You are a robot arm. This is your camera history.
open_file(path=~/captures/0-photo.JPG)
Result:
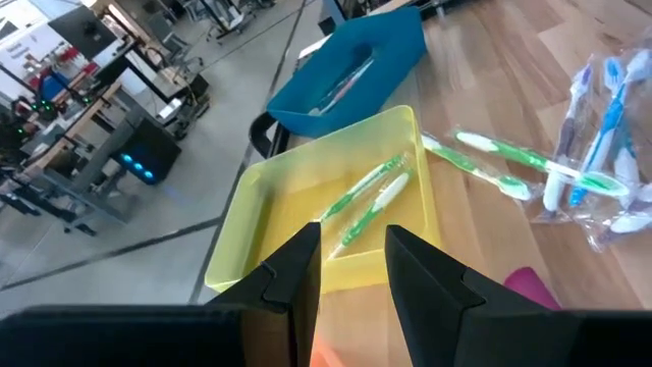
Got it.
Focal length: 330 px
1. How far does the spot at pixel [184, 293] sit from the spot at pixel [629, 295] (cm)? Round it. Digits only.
206
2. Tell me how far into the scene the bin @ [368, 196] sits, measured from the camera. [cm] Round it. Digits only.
40
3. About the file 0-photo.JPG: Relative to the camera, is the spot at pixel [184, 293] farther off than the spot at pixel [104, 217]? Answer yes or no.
No
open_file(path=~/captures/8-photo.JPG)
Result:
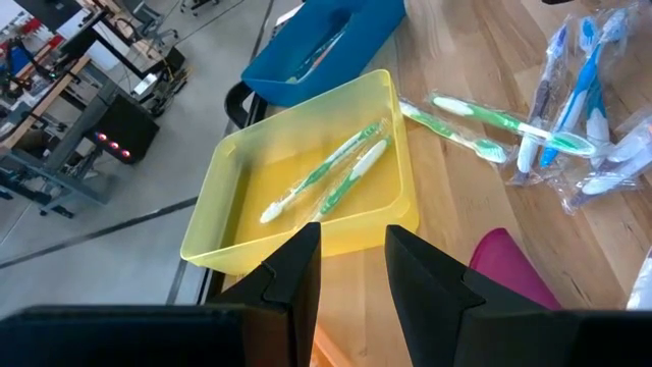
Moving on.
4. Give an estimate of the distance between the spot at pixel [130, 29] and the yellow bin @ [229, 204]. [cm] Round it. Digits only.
522
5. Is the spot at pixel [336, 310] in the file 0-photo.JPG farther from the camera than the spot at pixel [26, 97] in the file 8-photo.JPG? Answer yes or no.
No
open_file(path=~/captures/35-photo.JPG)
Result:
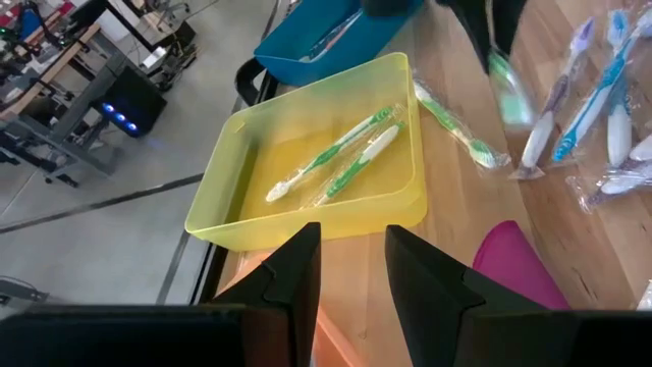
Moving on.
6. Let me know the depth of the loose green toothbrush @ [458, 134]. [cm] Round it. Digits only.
33
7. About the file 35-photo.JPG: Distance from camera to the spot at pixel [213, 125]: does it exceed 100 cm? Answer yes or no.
Yes
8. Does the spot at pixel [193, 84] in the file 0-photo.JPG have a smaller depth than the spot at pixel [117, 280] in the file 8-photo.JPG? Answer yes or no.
No
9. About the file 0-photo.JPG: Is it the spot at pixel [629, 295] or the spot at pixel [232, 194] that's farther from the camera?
spot at pixel [232, 194]
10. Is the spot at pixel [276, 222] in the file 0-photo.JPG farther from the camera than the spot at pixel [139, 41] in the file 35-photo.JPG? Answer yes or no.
No
